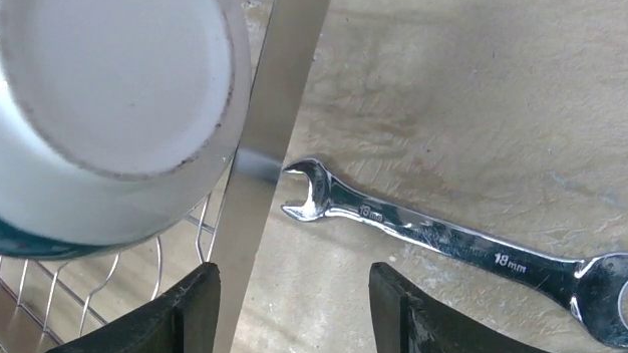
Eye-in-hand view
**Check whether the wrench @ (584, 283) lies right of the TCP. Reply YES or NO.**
YES

